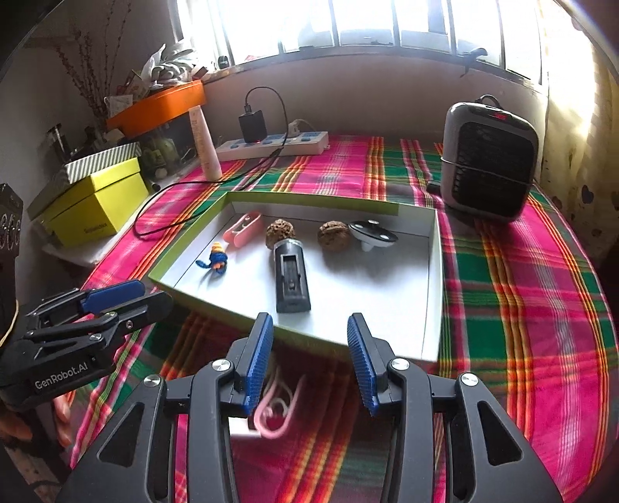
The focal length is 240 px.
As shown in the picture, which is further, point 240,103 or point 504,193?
point 240,103

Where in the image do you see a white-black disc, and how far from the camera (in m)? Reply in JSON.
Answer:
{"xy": [372, 231], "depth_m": 0.209}

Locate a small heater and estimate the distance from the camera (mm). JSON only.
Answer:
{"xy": [488, 159], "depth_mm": 179}

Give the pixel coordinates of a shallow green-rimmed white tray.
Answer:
(433, 294)

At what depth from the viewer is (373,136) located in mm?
461

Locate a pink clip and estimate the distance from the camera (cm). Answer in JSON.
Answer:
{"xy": [243, 228], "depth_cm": 25.5}

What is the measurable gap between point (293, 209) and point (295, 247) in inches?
2.79

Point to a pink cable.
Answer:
(277, 410)

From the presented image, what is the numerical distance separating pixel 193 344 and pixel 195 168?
472 millimetres

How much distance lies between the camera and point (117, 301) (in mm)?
144

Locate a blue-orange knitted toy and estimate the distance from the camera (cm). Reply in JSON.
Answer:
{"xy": [217, 260], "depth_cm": 22.0}

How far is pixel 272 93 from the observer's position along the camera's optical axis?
48.6 cm

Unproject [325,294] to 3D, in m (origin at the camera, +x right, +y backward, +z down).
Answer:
(0.015, -0.195, 0.029)

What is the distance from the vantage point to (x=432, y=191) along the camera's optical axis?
0.924 ft

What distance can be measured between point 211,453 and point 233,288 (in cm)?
17.9

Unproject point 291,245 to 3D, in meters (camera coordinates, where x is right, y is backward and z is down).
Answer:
(-0.014, -0.209, -0.012)

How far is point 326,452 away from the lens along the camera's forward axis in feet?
0.363

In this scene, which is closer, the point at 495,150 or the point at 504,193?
the point at 495,150

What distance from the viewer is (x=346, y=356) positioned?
14.0cm

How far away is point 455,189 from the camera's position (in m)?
0.225

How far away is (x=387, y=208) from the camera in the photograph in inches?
8.70

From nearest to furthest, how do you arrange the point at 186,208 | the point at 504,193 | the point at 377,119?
the point at 504,193, the point at 186,208, the point at 377,119

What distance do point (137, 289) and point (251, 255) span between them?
4.70 inches
